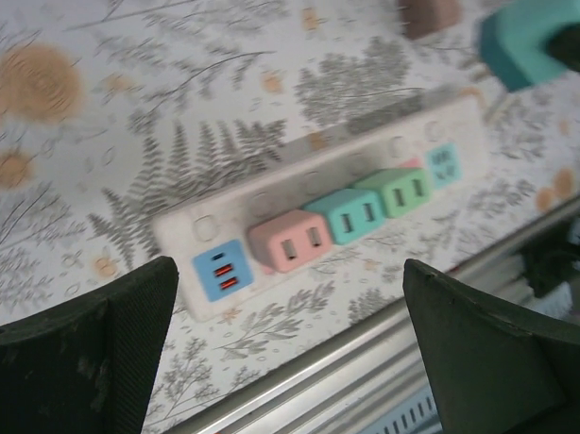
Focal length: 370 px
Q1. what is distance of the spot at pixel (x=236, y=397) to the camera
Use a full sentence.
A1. From where the picture was taken, the spot at pixel (x=236, y=397) is about 295 mm away.

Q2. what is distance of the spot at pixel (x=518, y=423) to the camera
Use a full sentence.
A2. From where the picture was taken, the spot at pixel (x=518, y=423) is about 75 mm away.

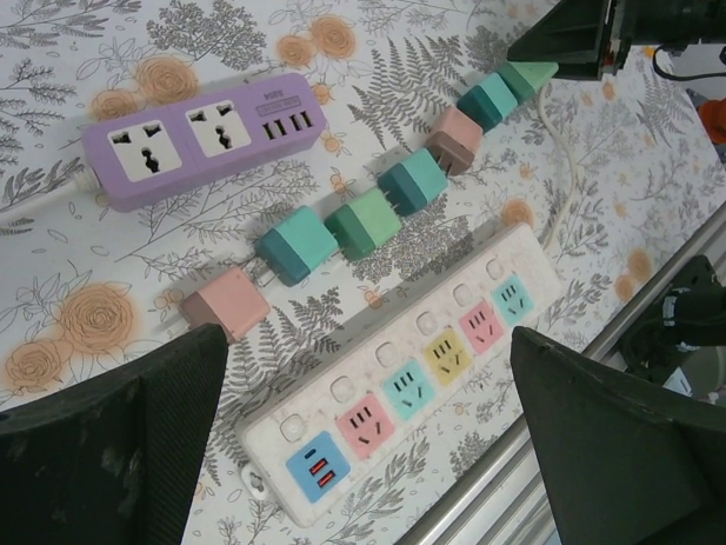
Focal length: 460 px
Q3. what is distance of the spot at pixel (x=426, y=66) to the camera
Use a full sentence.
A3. From where the picture was taken, the spot at pixel (x=426, y=66) is about 433 mm away.

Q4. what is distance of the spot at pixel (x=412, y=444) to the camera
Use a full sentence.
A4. From where the picture was taken, the spot at pixel (x=412, y=444) is about 365 mm away.

